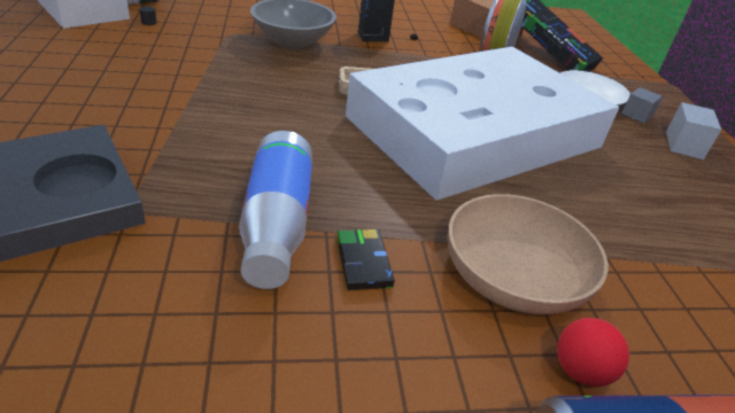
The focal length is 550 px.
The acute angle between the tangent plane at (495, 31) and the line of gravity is 16 degrees.
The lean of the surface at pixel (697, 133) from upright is 0 degrees.
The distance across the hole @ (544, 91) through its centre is 24 mm.
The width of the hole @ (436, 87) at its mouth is 40 mm.
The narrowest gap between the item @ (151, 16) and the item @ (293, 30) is 120 mm.
